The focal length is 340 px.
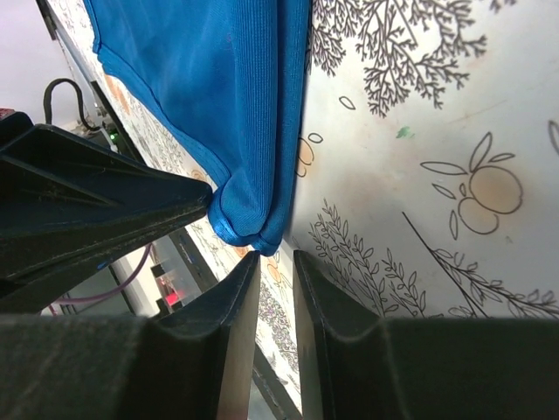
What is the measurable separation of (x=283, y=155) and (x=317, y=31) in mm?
38

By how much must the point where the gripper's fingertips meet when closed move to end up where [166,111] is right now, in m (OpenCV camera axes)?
(-0.061, -0.076, 0.040)

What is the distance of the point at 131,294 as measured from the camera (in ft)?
7.246

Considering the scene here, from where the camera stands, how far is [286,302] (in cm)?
19.2

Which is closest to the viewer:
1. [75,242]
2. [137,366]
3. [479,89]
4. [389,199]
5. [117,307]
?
[137,366]

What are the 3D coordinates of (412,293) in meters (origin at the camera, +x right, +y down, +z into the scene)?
(0.039, 0.023, 0.099)

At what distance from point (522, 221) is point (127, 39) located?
0.234 m

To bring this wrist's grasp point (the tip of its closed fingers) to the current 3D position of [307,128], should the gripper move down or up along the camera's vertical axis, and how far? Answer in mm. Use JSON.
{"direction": "up", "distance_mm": 46}

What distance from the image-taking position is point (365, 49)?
77 mm

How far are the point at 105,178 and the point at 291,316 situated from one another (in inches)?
4.73

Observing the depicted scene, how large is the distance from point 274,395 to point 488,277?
31.8 cm

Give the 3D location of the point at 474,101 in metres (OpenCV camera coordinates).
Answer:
(0.036, -0.021, 0.062)

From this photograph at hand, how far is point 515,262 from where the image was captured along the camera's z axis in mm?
69

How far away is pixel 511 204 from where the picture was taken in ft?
0.212

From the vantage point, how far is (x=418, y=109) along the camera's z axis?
0.072m

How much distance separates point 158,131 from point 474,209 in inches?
9.74

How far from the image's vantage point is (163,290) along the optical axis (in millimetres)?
896

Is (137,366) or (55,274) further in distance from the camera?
(55,274)

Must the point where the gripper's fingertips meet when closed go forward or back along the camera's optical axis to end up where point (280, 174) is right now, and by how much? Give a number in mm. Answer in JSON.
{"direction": "back", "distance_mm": 33}

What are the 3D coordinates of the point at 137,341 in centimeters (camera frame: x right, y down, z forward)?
(-1.4, 1.3, 3.5)

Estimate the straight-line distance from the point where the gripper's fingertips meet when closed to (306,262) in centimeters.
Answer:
2.5

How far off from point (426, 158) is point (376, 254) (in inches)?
1.51

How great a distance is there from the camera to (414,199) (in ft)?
0.275

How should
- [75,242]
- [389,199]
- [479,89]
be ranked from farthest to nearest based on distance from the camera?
[75,242] > [389,199] > [479,89]

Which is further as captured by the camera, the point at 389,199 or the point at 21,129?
the point at 21,129

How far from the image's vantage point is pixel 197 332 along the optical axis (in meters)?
0.064
